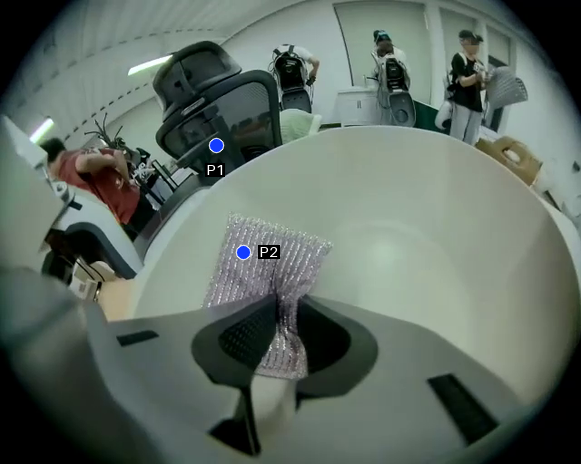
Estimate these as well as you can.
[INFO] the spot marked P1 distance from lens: 26.8 cm
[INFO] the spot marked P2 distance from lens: 11.2 cm
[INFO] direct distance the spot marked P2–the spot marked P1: 29.4 cm
